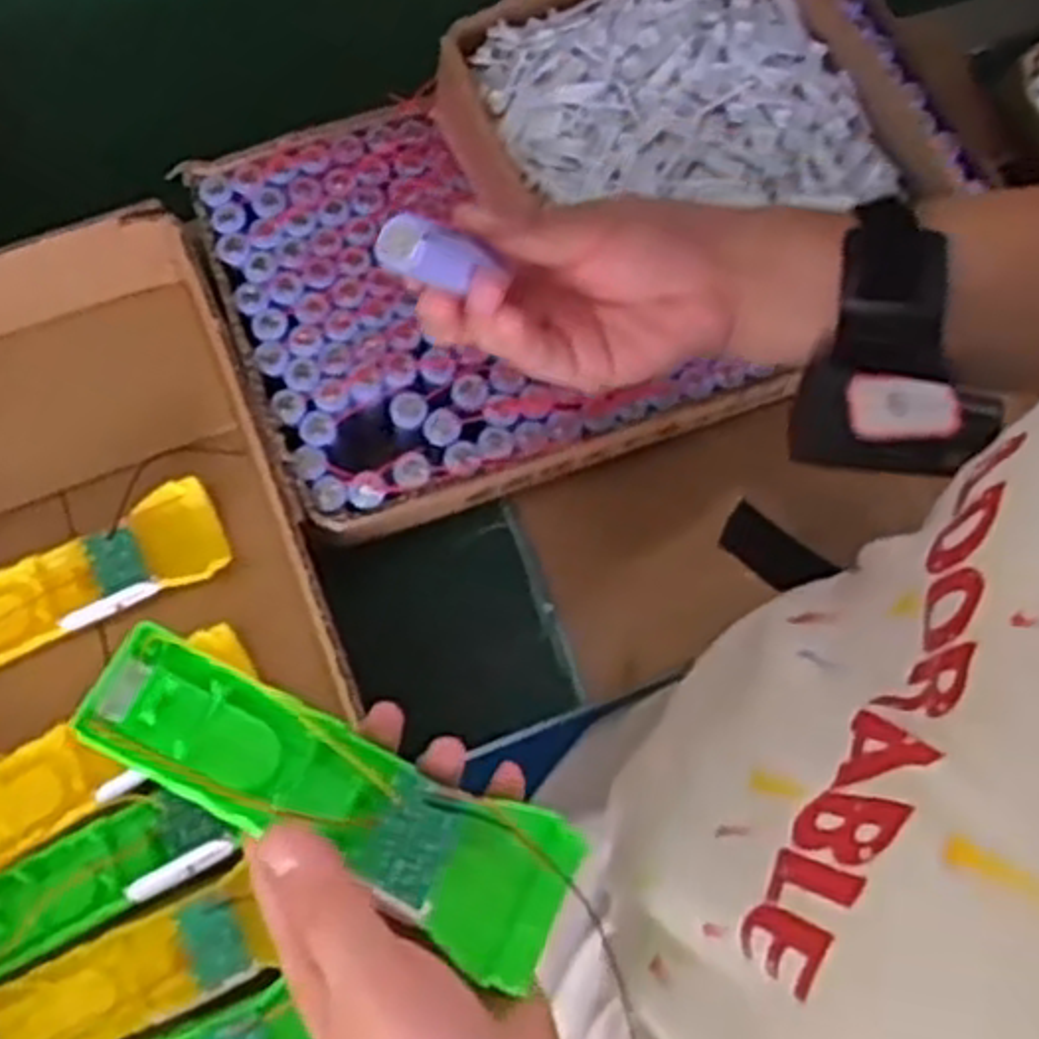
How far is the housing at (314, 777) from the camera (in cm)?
39.5
